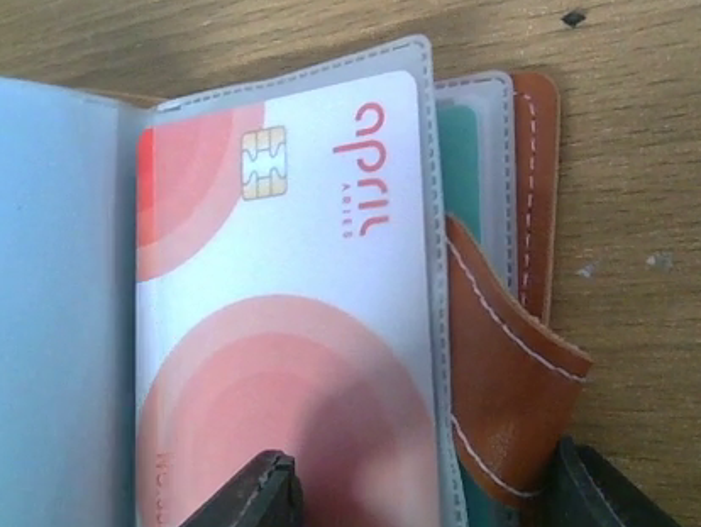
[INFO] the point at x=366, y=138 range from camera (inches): 4
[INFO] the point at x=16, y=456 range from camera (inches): 4
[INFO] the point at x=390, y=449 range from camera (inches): 4
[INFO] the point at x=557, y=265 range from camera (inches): 4
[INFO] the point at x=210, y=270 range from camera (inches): 4
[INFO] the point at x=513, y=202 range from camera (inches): 4
